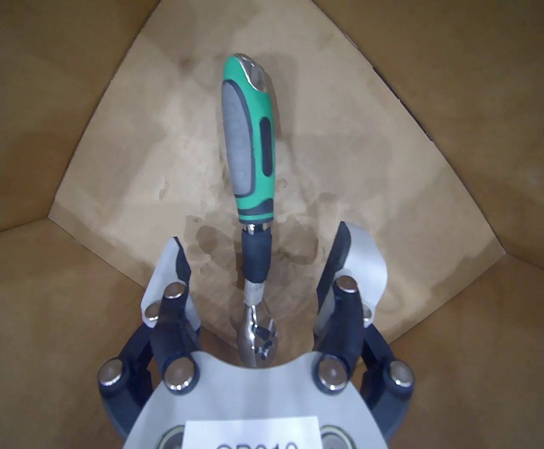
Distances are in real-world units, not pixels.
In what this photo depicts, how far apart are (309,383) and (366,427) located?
2.1 cm

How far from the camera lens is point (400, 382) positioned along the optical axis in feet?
0.216

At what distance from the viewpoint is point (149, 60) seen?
118 millimetres

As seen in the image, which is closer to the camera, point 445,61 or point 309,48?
point 445,61

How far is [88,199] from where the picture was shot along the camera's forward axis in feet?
0.480

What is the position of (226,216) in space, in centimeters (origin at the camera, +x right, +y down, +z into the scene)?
(-2.7, -0.5, 14.7)

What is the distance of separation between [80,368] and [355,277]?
144 mm

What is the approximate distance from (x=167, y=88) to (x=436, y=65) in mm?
142

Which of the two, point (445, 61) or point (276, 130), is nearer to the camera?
point (445, 61)

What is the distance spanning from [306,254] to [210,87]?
0.128 metres

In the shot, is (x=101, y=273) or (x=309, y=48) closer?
(x=309, y=48)

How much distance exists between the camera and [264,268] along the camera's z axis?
119 millimetres

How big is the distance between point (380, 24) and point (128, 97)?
0.478ft

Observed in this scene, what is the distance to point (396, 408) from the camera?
6.3cm

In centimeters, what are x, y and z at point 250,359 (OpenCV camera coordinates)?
(-0.8, 9.0, 13.7)

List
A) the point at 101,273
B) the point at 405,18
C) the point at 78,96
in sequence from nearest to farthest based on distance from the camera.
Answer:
the point at 405,18, the point at 78,96, the point at 101,273

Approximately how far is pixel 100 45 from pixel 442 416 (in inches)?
11.56

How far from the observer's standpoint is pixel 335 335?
0.066 m

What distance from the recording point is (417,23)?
70mm

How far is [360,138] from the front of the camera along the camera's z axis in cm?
12.7

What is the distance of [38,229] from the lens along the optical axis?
0.138 metres

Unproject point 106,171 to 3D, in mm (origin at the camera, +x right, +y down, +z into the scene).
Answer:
(-108, -37, 140)

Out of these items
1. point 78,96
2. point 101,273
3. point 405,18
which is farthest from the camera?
point 101,273
